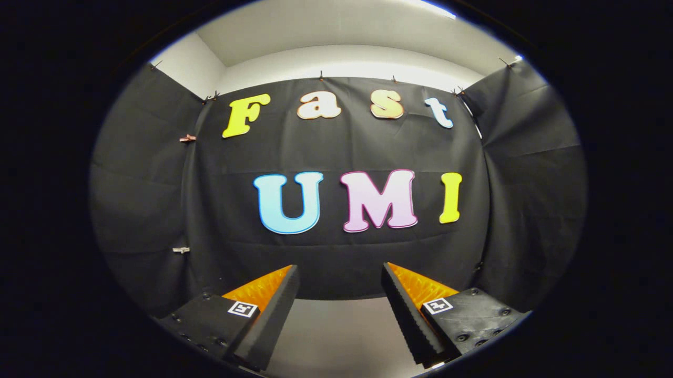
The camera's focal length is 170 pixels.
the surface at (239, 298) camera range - 7.0 centimetres
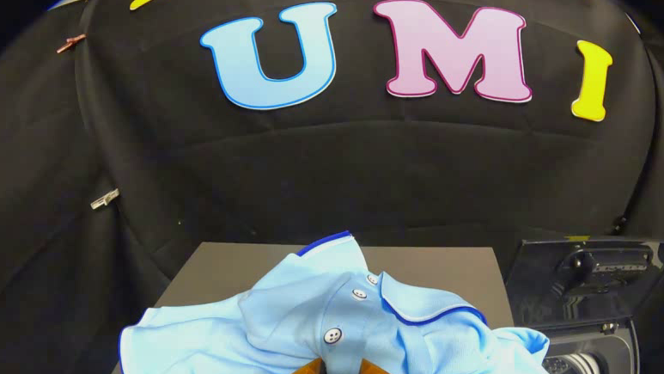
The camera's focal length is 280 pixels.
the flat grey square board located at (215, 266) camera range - 32.2 centimetres
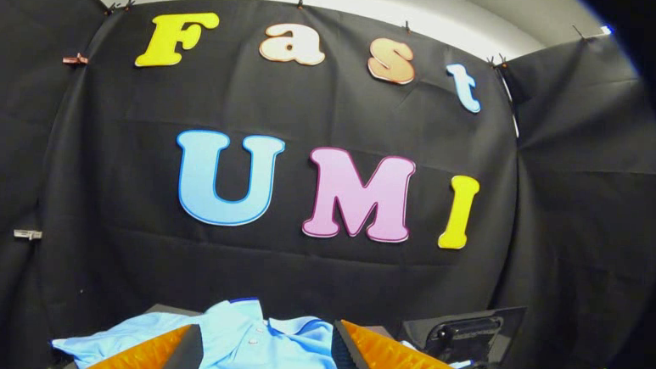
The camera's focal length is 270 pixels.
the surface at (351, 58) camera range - 95.0 centimetres
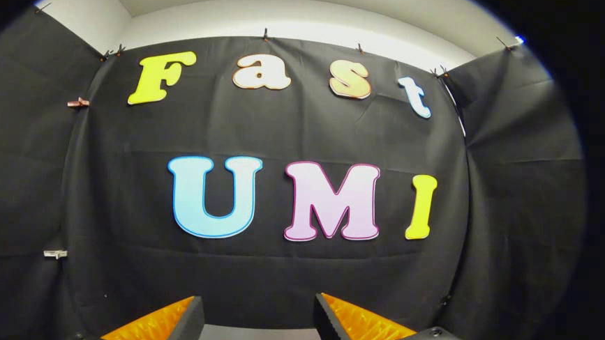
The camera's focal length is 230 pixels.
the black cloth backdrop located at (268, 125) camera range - 82.0 centimetres
